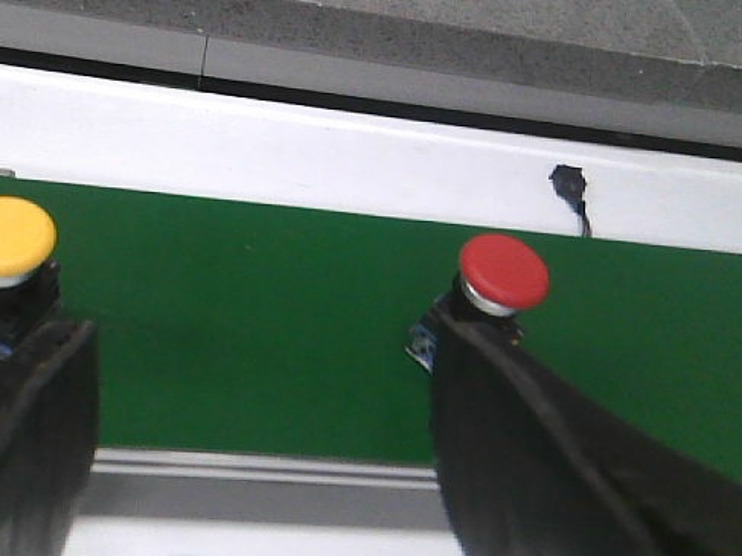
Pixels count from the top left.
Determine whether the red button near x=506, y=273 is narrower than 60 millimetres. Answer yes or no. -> Yes
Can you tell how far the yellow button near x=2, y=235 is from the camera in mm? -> 290
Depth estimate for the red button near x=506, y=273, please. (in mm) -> 321
